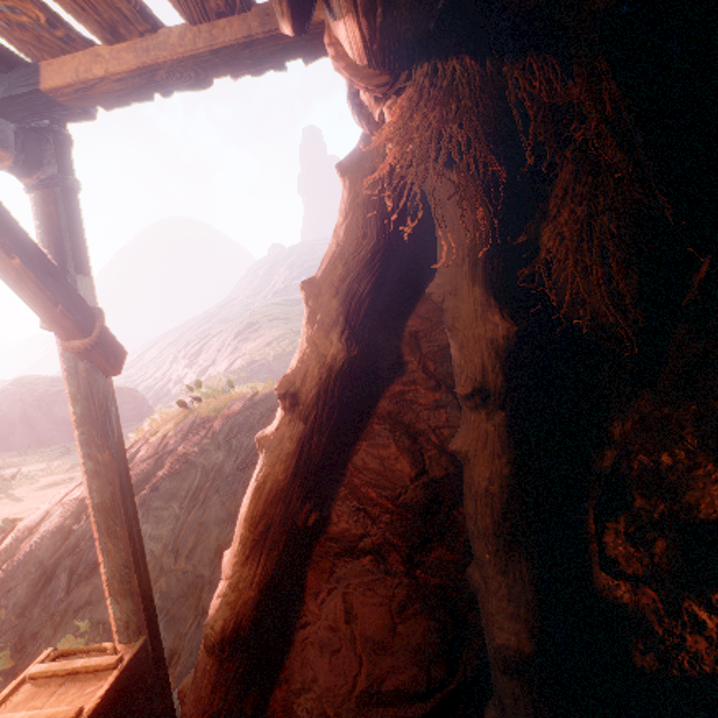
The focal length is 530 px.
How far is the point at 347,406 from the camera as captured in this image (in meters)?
3.16

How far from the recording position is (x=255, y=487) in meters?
3.03

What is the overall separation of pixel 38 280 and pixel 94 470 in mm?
1315

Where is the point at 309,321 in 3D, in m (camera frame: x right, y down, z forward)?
(-0.29, -0.22, 3.05)

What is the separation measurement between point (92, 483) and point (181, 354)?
64.7 metres

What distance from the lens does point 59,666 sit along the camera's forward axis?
3.19m

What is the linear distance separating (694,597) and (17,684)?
399 centimetres

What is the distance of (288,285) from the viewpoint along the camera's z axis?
72695 millimetres

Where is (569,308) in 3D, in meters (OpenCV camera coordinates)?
(1.19, -0.29, 3.01)

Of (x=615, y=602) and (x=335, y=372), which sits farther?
(x=615, y=602)

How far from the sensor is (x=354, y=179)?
3003 millimetres

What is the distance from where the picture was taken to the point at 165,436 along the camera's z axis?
687cm

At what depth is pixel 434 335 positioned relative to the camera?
10.5 feet

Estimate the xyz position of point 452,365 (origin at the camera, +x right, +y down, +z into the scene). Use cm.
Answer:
(51, 3, 292)

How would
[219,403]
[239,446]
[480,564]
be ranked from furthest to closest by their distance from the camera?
1. [219,403]
2. [239,446]
3. [480,564]

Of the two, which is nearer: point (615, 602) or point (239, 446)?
point (615, 602)

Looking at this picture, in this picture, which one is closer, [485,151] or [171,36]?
[485,151]

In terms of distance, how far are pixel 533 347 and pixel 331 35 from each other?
6.35ft

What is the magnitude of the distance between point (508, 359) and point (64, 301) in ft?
8.27

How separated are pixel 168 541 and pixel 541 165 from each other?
4.96 m

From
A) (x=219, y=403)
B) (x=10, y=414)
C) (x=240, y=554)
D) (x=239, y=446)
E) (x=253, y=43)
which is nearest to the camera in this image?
(x=253, y=43)

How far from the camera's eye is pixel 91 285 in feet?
11.3

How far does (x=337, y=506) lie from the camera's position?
324 cm
